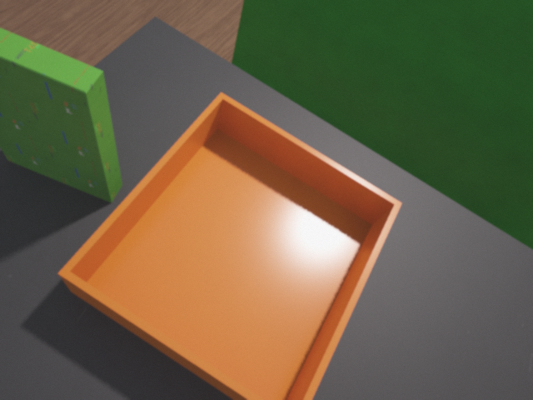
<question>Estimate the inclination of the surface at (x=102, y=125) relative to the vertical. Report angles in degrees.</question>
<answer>0 deg</answer>
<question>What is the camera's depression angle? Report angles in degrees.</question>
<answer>60 deg</answer>
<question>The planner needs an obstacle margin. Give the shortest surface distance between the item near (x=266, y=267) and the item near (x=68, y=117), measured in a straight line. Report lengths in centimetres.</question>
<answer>2.9 centimetres</answer>
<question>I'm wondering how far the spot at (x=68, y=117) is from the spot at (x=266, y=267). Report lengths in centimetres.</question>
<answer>23.3 centimetres</answer>
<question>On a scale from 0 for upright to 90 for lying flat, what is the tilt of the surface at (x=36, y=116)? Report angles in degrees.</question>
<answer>0 deg</answer>
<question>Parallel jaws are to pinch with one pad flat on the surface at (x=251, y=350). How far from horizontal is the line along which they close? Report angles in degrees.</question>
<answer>90 deg</answer>
